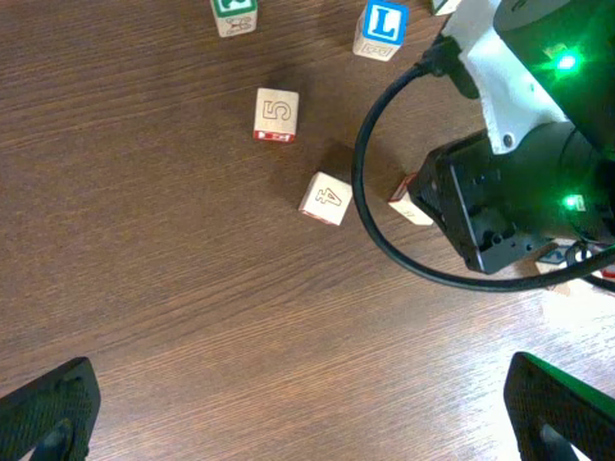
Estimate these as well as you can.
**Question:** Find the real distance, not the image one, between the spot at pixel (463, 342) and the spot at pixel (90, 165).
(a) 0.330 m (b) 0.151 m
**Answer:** a

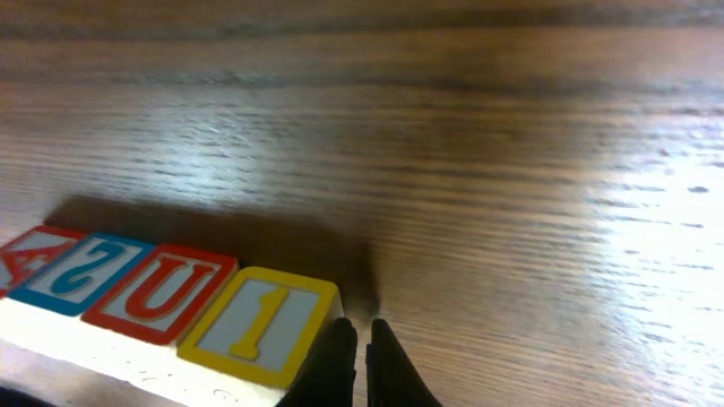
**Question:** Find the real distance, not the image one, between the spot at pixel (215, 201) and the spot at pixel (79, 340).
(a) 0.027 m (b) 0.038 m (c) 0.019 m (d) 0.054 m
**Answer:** d

